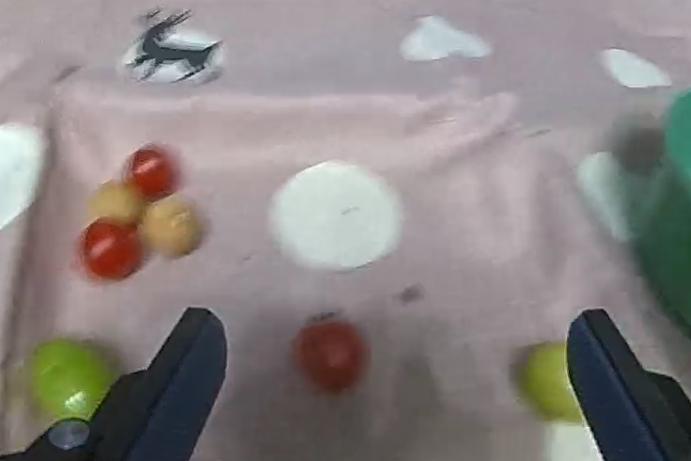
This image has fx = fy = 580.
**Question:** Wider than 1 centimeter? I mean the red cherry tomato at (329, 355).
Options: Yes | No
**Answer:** Yes

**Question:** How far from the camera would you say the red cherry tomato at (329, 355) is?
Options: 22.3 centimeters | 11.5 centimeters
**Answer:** 22.3 centimeters

